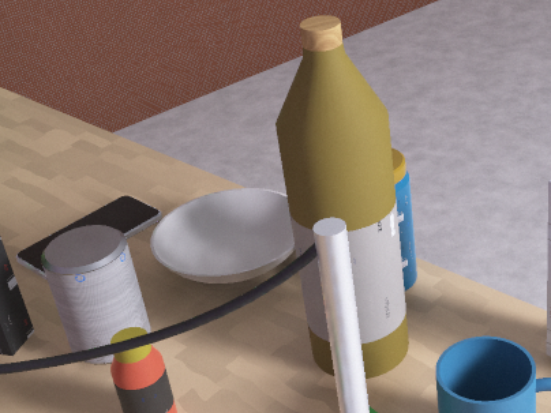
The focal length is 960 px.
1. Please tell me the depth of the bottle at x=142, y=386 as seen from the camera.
0.790 meters
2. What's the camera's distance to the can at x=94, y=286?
0.857 meters
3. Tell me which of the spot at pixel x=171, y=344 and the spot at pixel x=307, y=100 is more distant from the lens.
The spot at pixel x=171, y=344
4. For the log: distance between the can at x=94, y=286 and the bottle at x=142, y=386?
0.112 meters
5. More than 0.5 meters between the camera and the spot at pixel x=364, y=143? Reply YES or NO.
YES
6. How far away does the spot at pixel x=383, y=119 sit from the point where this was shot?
0.732 meters
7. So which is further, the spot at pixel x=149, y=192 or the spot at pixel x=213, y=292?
The spot at pixel x=149, y=192
